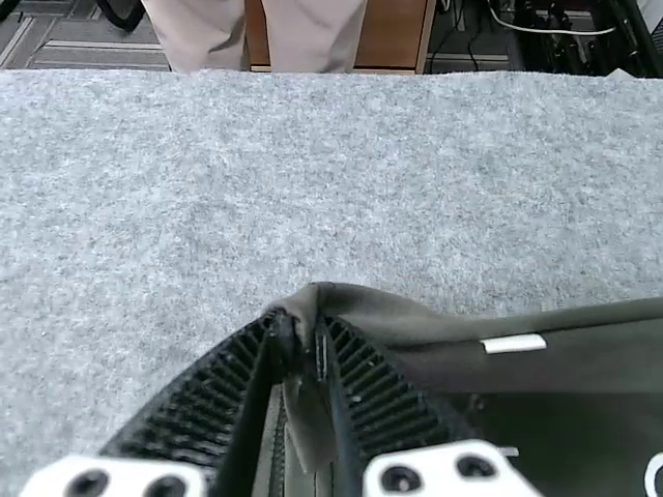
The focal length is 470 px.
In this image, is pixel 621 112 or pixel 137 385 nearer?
pixel 137 385

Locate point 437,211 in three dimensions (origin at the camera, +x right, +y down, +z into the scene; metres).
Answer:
(0.058, -0.015, 0.231)

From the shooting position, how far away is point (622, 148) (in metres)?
0.240

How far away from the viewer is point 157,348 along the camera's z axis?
0.673 ft

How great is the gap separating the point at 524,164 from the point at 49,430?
249mm

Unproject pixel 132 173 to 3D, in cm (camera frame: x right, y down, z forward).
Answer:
(-10.3, -3.8, 26.0)

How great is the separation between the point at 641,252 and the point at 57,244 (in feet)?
0.915

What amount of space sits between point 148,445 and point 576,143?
9.66 inches

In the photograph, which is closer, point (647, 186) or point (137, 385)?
point (137, 385)

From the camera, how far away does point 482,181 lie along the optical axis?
0.780 ft

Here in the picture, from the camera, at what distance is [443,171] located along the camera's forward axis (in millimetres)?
242

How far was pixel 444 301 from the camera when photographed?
207 mm

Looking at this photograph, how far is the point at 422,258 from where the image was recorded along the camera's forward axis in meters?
0.219

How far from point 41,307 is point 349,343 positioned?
0.573 feet

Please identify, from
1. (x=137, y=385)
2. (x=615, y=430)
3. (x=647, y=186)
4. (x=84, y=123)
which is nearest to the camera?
(x=615, y=430)

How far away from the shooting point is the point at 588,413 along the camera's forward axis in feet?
0.530

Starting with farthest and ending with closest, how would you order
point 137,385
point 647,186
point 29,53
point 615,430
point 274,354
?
1. point 29,53
2. point 647,186
3. point 137,385
4. point 615,430
5. point 274,354

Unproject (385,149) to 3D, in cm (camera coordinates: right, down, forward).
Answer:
(3.6, -5.0, 25.2)

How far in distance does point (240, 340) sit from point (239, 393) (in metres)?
0.019

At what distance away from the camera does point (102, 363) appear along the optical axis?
0.204m

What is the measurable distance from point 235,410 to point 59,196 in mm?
215

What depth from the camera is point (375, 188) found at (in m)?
0.240

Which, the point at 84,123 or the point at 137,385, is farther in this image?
the point at 84,123
